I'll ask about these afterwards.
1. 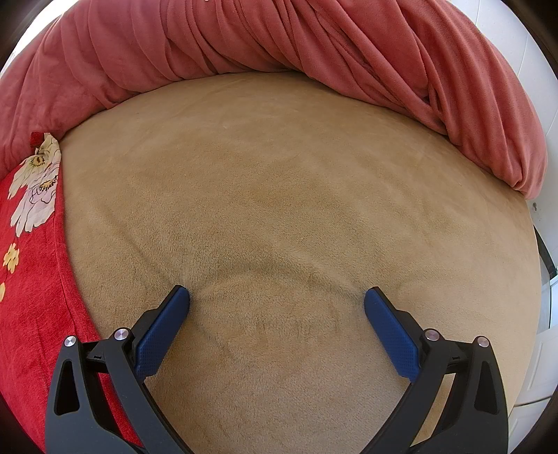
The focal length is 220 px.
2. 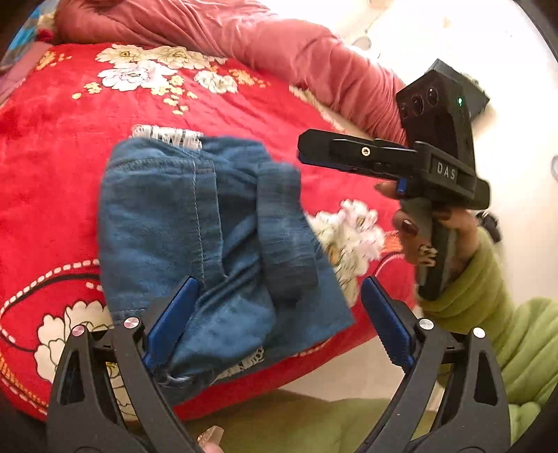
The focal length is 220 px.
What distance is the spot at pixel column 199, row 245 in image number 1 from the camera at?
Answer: 10.1 centimetres
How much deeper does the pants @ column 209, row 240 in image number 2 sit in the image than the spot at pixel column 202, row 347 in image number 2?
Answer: 3.9 centimetres
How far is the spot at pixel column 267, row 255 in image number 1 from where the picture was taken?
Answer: 10.0 centimetres
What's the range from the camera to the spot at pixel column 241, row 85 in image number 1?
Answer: 22.9 centimetres
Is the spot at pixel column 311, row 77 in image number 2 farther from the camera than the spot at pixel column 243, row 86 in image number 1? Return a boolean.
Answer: true
